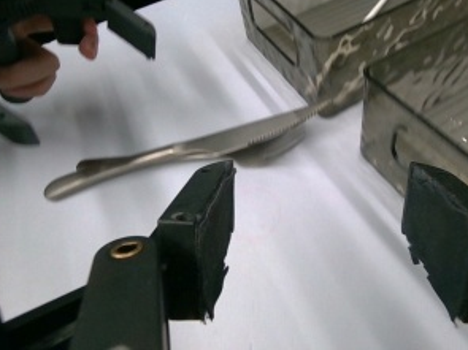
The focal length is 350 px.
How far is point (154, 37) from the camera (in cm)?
23.2
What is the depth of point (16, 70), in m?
0.244
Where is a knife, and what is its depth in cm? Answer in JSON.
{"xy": [230, 140], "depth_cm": 26.2}
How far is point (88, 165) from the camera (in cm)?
27.8
